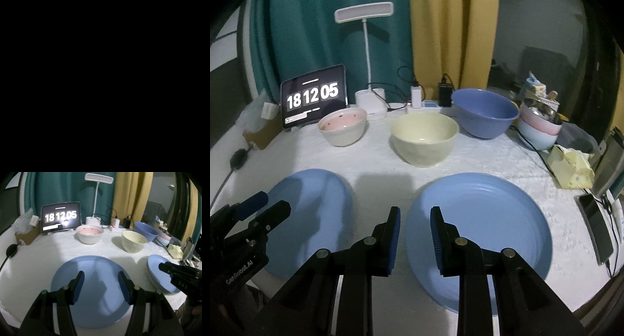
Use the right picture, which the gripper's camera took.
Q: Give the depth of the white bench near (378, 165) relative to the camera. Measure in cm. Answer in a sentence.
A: Seen from the camera, the white bench near (378, 165) lies at a depth of 28.9 cm.
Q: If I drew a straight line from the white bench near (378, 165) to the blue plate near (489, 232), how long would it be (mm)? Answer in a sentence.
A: The straight-line distance between the white bench near (378, 165) and the blue plate near (489, 232) is 218 mm.
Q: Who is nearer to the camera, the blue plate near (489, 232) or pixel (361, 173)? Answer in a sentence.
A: Weighing the blue plate near (489, 232) against pixel (361, 173) for camera distance, the nearer is the blue plate near (489, 232).
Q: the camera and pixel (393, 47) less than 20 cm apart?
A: no
